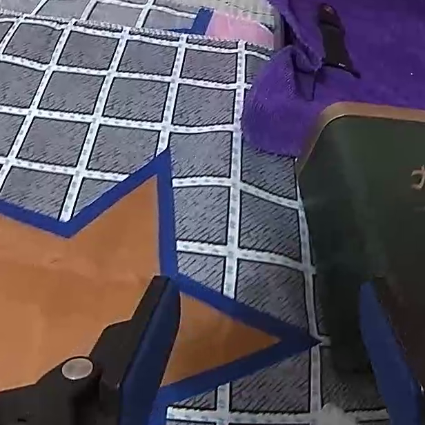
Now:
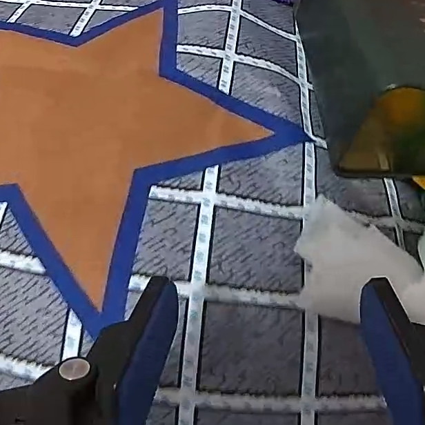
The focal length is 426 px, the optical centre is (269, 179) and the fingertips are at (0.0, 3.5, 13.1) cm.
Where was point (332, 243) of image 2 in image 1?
out of view
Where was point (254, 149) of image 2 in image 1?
[262, 360]
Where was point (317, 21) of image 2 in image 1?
[321, 186]
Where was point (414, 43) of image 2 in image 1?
out of view
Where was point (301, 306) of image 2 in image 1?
out of view
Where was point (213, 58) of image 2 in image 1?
[216, 258]
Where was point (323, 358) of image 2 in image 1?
out of view
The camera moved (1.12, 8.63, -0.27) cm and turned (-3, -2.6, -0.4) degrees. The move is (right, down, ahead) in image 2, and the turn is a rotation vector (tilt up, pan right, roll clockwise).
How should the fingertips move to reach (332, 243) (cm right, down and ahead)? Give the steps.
Match in image 1: out of view, so can't triangulate
Depth by eye: about 16.2 cm
Right of the camera = (x - centre x) * depth / focal length = (332 - 269) * 16.2 / 426 = 2.4 cm
Down from the camera = (y - centre y) * depth / focal length = (243 - 179) * 16.2 / 426 = 2.4 cm
Offset = (right, down, depth) - fingertips = (2.4, 2.4, 16.2) - (0.0, 3.5, 13.1) = (2.4, -1.1, 3.1) cm
If I closed now, would that point be between the fingertips? no
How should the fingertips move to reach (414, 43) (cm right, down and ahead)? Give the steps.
Match in image 1: out of view, so can't triangulate
Depth by eye: about 16.0 cm
Right of the camera: about 5.9 cm
Down from the camera: about -5.6 cm
Offset = (right, down, depth) - fingertips = (5.9, -5.6, 16.0) - (0.0, 3.5, 13.1) = (5.9, -9.1, 2.9) cm
If I closed now, would that point be between the fingertips? no
